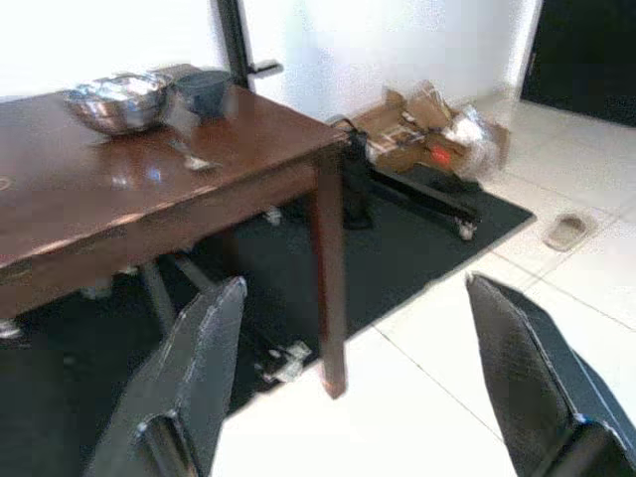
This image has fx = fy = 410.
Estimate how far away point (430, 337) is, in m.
1.04
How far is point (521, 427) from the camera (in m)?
0.08
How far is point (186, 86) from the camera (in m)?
0.62
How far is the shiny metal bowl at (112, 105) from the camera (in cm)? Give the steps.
True size ≈ 14.2 cm
Edges: (73, 114), (172, 94)
Apparent size = √((172 − 73)² + (114 − 94)²) = 101 px
Depth = focal length × true size / apparent size = 410 × 14.2 / 101 = 57.6 cm
